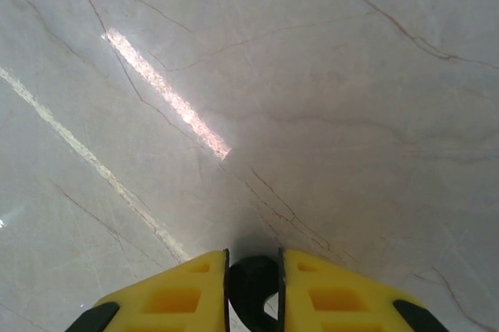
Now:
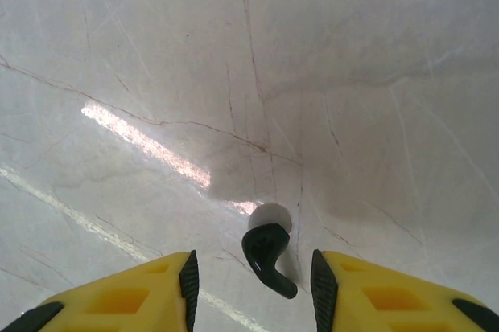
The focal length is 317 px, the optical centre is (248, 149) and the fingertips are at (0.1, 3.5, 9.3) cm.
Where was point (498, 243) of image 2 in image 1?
out of view
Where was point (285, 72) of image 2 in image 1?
out of view
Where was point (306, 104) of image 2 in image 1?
out of view
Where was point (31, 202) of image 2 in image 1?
[154, 124]
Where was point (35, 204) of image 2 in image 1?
[160, 128]
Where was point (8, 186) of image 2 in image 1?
[128, 92]
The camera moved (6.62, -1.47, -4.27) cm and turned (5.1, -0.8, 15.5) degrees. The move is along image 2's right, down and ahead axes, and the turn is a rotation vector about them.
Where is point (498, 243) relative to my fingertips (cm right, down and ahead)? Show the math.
Match in image 1: out of view, so can't triangulate
Depth ≈ 10.1 cm
Right of the camera = (x - centre x) * depth / focal length = (498 - 248) * 10.1 / 317 = 8.0 cm
Down from the camera = (y - centre y) * depth / focal length = (243 - 149) * 10.1 / 317 = 3.0 cm
From the fingertips = (right, down, depth) - fingertips = (8.0, 3.0, 10.1) - (0.1, 3.5, 9.3) = (7.9, -0.5, 0.8) cm
Would the fingertips close on that exact spot? no
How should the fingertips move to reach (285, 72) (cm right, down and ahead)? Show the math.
Match in image 1: out of view, so can't triangulate
Depth ≈ 9.6 cm
Right of the camera = (x - centre x) * depth / focal length = (285 - 248) * 9.6 / 317 = 1.1 cm
Down from the camera = (y - centre y) * depth / focal length = (72 - 149) * 9.6 / 317 = -2.3 cm
From the fingertips = (right, down, depth) - fingertips = (1.1, -2.3, 9.6) - (0.1, 3.5, 9.3) = (1.0, -5.8, 0.3) cm
Would the fingertips close on that exact spot? no
